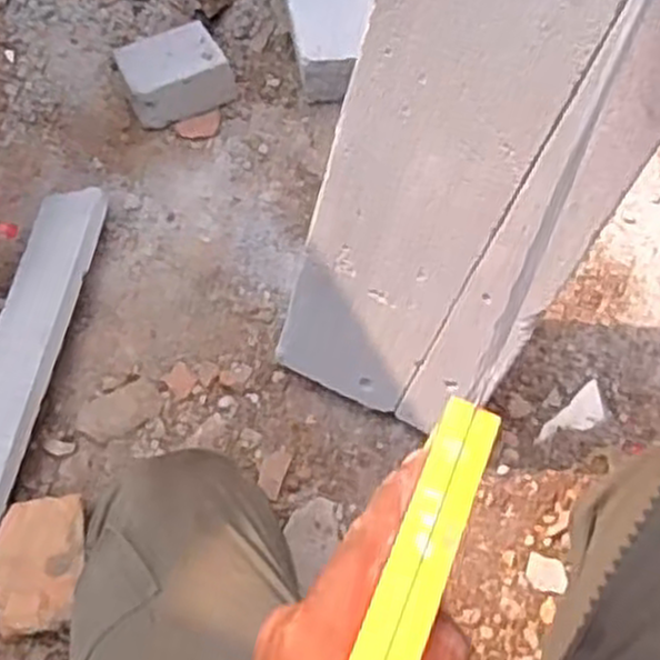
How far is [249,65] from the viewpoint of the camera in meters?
1.01

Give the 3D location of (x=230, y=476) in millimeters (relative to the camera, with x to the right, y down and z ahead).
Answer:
(-76, 108, 664)

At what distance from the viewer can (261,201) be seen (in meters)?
0.94

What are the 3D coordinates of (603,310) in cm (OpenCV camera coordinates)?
(29.1, -2.4, 90.6)

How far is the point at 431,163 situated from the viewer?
590mm

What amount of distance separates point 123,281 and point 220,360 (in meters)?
0.14

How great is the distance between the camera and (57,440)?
0.85 meters

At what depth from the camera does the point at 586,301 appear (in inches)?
35.68

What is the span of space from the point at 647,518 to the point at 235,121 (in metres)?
0.64

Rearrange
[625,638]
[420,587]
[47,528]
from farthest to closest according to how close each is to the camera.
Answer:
[47,528], [625,638], [420,587]

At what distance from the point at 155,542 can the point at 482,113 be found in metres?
0.38

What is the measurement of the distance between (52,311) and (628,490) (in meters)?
0.55

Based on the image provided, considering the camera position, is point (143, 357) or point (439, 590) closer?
point (439, 590)

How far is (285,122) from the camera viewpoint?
38.74 inches

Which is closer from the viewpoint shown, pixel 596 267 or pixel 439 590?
pixel 439 590

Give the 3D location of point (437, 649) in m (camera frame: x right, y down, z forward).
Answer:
(0.038, 0.111, 0.313)

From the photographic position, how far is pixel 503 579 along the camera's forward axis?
832mm

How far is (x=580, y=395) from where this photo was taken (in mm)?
880

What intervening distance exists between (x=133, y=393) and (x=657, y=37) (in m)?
0.61

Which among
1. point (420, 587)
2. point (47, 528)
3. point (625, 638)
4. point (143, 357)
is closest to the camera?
point (420, 587)

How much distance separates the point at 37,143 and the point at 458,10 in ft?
2.10

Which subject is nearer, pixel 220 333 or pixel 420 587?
pixel 420 587

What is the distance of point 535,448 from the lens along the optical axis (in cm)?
87.3
